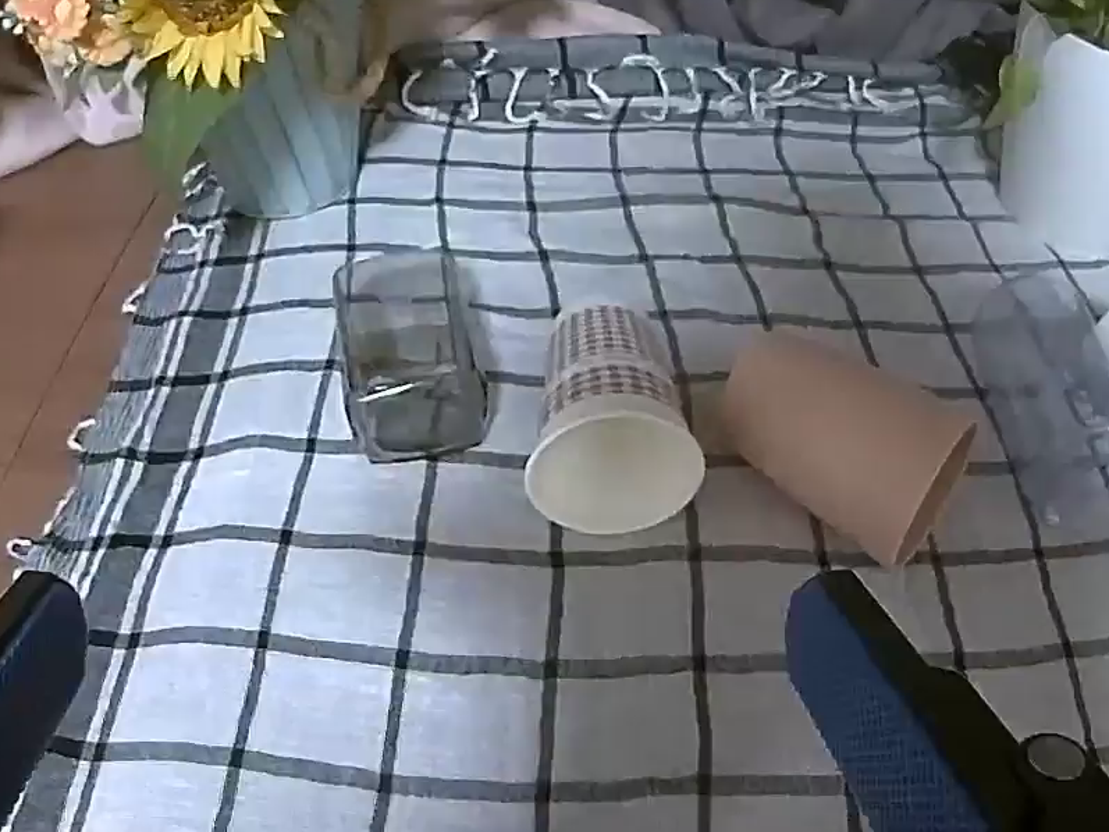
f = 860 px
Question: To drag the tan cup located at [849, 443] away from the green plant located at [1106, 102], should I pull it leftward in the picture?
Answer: yes

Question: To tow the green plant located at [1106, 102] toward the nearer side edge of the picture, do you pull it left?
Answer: no

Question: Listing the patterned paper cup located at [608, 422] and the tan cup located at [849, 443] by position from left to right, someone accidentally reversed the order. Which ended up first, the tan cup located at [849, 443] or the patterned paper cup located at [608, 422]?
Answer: the tan cup

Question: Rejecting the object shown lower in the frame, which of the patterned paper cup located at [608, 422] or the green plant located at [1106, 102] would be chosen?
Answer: the green plant

